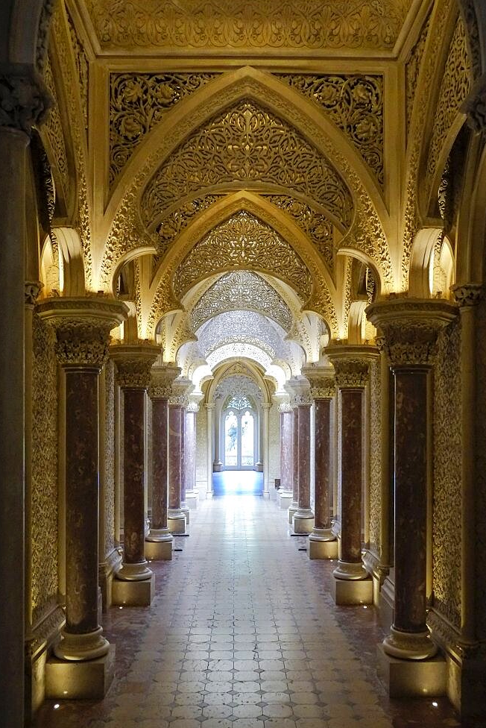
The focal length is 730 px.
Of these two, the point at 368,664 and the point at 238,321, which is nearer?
the point at 368,664

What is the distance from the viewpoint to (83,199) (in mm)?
5798

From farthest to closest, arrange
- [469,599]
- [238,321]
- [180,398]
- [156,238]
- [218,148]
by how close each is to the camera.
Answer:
[238,321] > [180,398] > [156,238] > [218,148] > [469,599]

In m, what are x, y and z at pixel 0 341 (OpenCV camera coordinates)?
(-1.05, -0.10, 3.17)

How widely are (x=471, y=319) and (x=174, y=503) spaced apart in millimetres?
9608

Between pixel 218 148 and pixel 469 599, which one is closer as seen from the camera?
pixel 469 599

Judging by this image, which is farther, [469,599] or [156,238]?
[156,238]

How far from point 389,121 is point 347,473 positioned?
4.30 metres

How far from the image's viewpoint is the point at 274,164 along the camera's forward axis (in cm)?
651

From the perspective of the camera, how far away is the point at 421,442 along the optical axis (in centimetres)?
599

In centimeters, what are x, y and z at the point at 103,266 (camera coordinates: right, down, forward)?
(-117, -82, 616)

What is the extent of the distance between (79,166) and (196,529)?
10.9 metres

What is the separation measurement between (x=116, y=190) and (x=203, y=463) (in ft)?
56.5

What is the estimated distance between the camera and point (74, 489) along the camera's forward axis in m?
5.91

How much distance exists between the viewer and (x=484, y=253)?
5.53 metres

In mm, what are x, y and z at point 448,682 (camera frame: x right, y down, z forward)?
(1587, 2457, 5638)

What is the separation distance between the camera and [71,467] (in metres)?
5.93

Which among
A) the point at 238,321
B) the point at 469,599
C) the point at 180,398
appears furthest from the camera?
the point at 238,321

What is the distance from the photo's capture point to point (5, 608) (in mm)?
3130

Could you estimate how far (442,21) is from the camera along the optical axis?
16.5 ft

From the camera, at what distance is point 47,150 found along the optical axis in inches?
199

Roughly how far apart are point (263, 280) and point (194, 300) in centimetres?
130

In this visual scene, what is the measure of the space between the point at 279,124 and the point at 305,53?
2.08ft
